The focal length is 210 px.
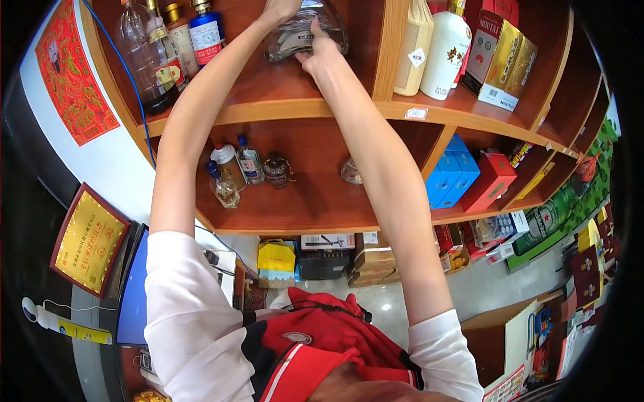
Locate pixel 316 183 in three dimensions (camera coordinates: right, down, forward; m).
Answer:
(0.020, -0.020, 0.812)

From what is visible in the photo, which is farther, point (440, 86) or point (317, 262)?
point (317, 262)

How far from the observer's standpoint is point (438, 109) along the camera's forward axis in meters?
0.299

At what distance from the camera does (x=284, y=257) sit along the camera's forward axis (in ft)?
4.199

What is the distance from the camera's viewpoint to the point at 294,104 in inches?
11.98

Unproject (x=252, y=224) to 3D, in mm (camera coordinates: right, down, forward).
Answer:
(-212, 125, 709)

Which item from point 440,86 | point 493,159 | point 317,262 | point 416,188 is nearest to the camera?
point 416,188

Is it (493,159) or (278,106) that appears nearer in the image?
(278,106)

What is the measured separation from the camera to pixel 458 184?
59.7cm

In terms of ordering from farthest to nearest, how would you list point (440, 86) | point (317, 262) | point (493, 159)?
point (317, 262), point (493, 159), point (440, 86)

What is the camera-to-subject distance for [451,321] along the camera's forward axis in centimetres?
14.7

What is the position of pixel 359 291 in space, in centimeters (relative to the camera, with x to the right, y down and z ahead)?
(38.7, 83.1, 150.3)

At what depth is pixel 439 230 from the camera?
3.808 ft

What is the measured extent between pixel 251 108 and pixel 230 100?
46 mm

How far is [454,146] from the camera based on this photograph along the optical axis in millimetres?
612

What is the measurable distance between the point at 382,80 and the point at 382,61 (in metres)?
0.031

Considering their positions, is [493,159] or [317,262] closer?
[493,159]

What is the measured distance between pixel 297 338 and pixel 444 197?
0.714 m

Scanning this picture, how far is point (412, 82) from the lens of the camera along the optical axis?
0.956 feet

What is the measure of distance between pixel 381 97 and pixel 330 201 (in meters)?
0.506

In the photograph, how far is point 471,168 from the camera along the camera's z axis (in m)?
0.545

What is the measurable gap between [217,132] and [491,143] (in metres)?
1.154

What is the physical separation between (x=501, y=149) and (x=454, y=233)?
625mm
